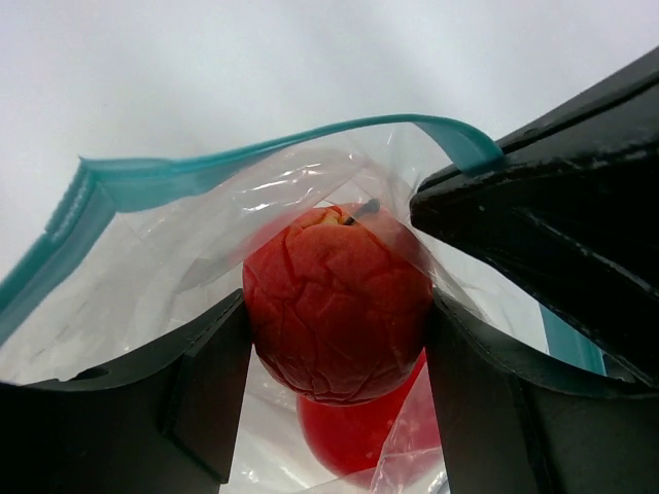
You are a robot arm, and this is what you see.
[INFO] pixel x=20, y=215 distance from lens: 21.4 cm
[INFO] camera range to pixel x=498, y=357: 8.4 cm
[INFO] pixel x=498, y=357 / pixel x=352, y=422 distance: 11.4 cm
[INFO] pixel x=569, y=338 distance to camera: 27.7 cm
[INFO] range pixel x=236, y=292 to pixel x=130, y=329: 11.5 cm
